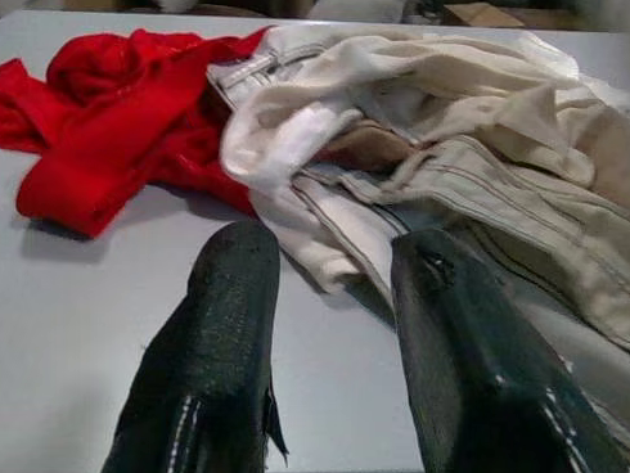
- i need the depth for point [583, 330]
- 24.5 centimeters
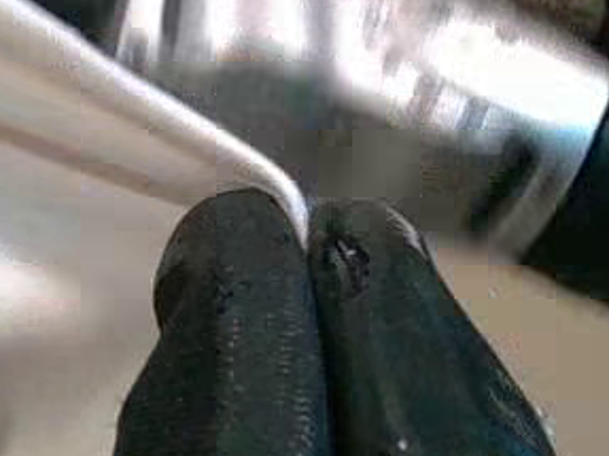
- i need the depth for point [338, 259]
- 7.9 centimeters
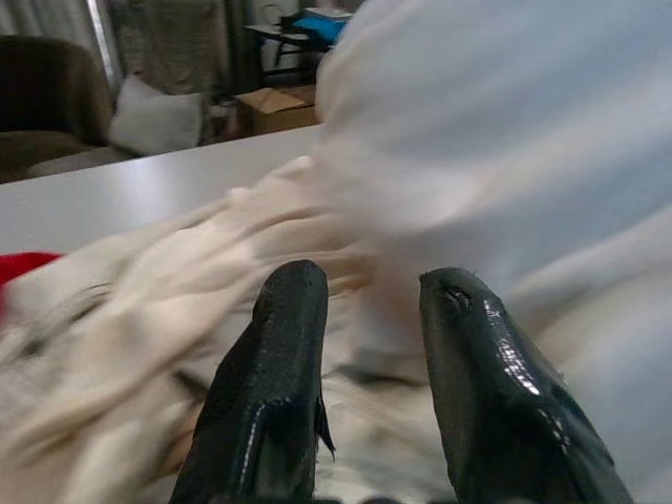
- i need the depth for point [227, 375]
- 6.3 centimeters
